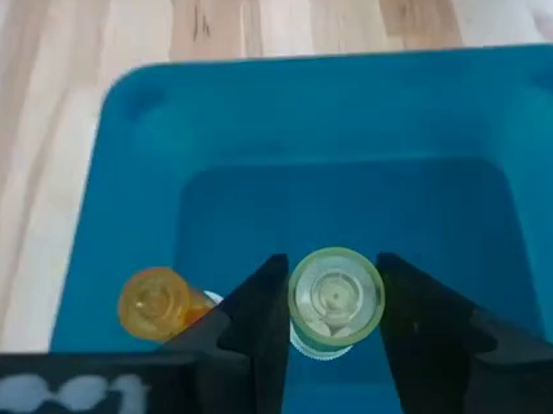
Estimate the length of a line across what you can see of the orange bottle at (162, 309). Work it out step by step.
Physical size: about 2.1 cm
Endpoints: (145, 339), (181, 277)
Apparent size = sqrt((181 - 145)^2 + (339 - 277)^2) = 72 px
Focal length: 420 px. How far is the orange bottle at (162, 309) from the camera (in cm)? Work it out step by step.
Depth = focal length * physical size / apparent size = 420 * 2.1 / 72 = 12.2 cm
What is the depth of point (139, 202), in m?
0.173
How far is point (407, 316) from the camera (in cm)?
8.1
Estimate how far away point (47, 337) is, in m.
0.186
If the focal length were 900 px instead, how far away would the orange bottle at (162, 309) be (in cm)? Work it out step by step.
Depth = focal length * physical size / apparent size = 900 * 2.1 / 72 = 26.2 cm
